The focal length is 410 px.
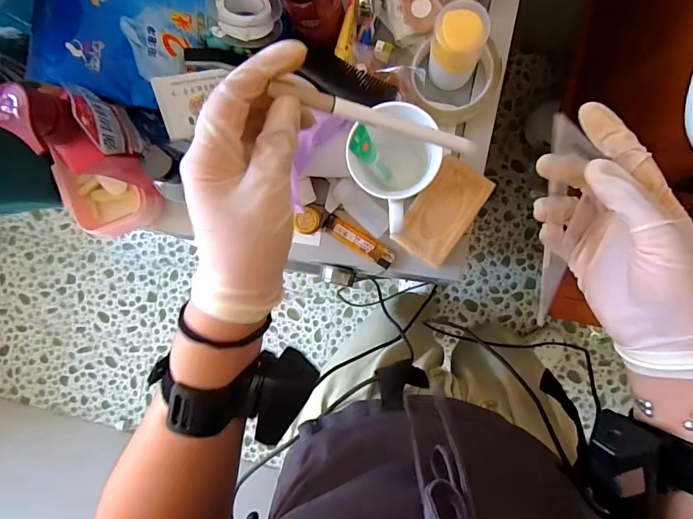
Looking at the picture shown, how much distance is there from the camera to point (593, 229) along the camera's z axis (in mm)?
266

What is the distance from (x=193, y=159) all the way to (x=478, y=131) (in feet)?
1.05

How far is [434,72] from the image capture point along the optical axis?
41.9 cm

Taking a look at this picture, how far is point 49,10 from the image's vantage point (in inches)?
13.23

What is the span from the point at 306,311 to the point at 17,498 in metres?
0.91

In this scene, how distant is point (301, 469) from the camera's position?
37.1cm

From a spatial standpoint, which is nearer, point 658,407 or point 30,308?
point 658,407

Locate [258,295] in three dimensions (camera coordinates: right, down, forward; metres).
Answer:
(-0.049, 0.020, 0.233)

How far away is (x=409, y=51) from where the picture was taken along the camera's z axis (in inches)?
15.99

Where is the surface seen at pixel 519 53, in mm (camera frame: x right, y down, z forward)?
(492, -585, 1109)

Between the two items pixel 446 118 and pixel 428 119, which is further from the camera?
pixel 446 118

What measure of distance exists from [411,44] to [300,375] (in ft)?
1.12

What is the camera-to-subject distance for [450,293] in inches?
48.45

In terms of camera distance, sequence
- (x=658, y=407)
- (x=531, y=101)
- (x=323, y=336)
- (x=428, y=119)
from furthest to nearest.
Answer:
(x=323, y=336) > (x=531, y=101) > (x=428, y=119) > (x=658, y=407)

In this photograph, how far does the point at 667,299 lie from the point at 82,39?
18.27 inches

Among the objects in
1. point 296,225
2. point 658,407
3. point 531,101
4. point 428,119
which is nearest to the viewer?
point 658,407

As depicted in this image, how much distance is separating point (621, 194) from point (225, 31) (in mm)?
344

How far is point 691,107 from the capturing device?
0.36m

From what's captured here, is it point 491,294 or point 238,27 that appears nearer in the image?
point 238,27

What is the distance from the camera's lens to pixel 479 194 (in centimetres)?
40.6

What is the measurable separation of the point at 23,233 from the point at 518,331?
1.61m

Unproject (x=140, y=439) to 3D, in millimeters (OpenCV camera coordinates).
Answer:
(-135, 118, 280)

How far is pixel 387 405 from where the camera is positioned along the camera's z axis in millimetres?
391
